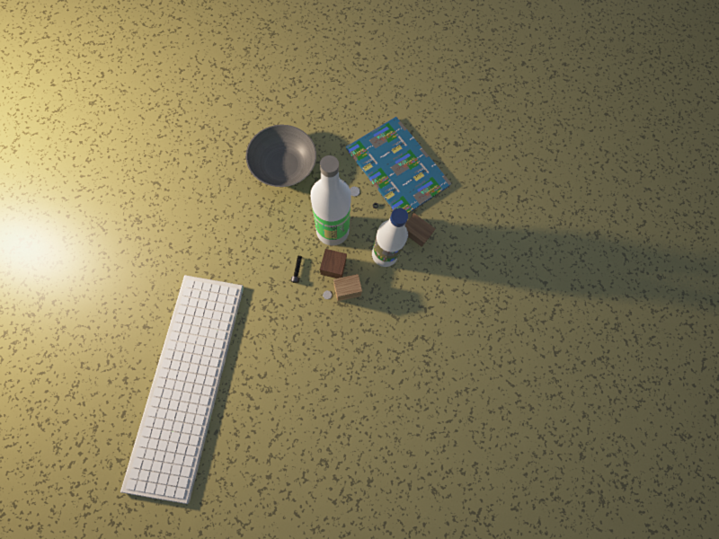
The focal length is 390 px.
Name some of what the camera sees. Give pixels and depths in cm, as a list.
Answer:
- bottle (331,204): 70.6 cm
- keyboard (183,392): 79.5 cm
- book (398,166): 95.2 cm
- block (347,287): 82.1 cm

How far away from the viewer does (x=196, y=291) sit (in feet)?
2.77

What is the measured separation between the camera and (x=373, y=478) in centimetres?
78.4

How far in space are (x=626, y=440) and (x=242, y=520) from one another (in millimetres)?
804

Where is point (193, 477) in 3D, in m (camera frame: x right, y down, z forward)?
(-0.321, 0.403, 0.758)

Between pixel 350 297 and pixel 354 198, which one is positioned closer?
pixel 350 297

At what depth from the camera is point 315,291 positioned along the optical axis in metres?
0.88

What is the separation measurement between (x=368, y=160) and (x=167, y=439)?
2.440 ft

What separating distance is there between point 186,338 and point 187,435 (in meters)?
0.19

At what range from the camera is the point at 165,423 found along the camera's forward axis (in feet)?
2.54

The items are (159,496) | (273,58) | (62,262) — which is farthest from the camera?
(273,58)

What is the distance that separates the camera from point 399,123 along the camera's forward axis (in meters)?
0.98

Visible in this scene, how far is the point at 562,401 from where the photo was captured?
2.758 ft

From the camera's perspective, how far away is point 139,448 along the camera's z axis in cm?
76.2

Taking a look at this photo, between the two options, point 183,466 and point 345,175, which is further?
point 345,175

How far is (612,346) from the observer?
87.6cm

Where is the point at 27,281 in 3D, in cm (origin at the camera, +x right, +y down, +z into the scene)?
(-72.2, 2.6, 85.0)

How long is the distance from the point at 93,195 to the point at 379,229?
0.68 metres
